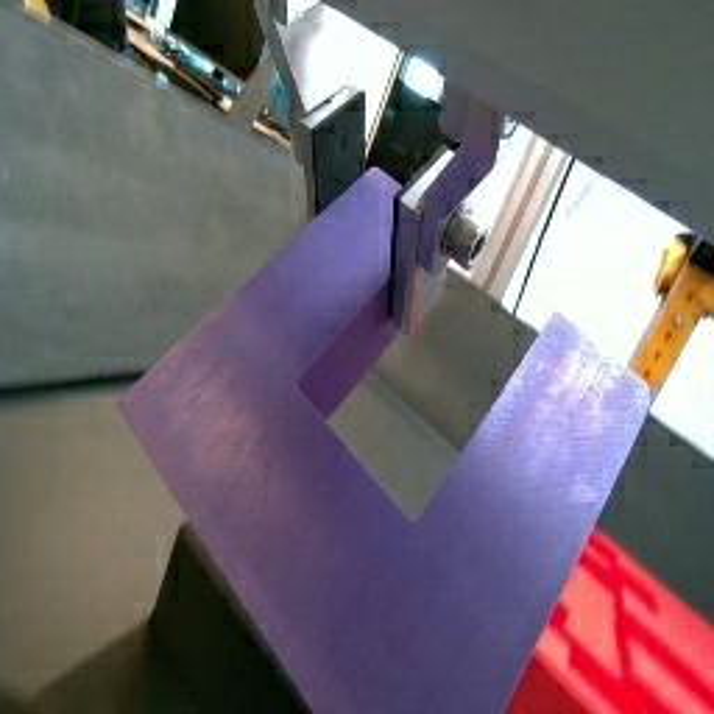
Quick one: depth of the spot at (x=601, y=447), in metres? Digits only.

0.151

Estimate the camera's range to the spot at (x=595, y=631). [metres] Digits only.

0.302

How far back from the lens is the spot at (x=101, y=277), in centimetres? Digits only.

31.6

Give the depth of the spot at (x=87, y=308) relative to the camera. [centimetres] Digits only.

30.3

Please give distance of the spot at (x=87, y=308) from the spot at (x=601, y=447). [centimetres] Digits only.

31.5

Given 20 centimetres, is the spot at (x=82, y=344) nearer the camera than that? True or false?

False.

